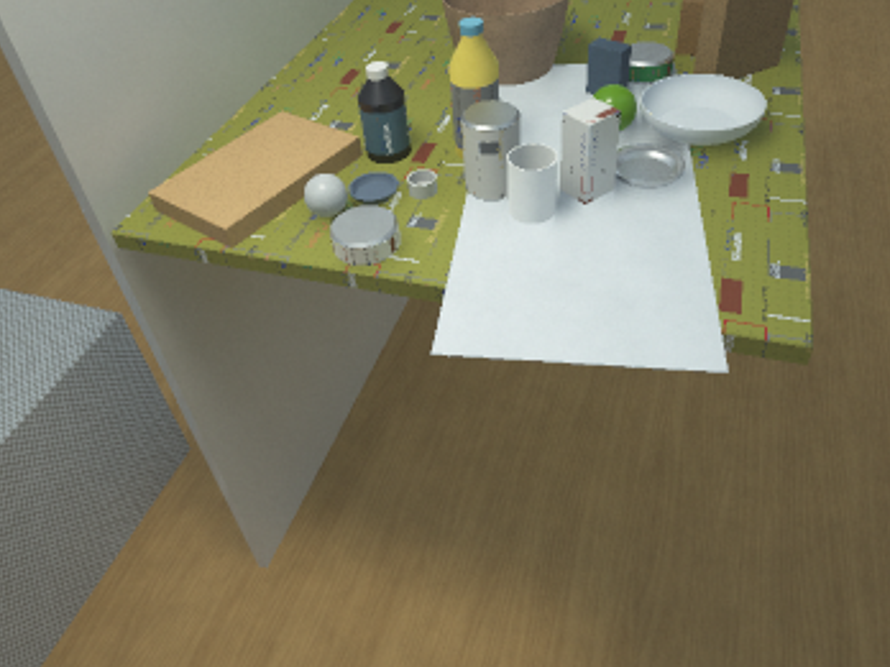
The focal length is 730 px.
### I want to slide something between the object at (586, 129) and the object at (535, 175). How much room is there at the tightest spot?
1 in

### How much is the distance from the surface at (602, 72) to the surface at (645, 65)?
3 in

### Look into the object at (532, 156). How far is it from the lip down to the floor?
3 in

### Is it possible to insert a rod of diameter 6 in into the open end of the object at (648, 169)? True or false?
false

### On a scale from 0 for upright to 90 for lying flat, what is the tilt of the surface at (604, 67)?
0°

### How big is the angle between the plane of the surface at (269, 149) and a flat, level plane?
0°

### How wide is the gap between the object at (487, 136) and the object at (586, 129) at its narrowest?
2 in

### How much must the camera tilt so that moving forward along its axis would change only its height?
45°

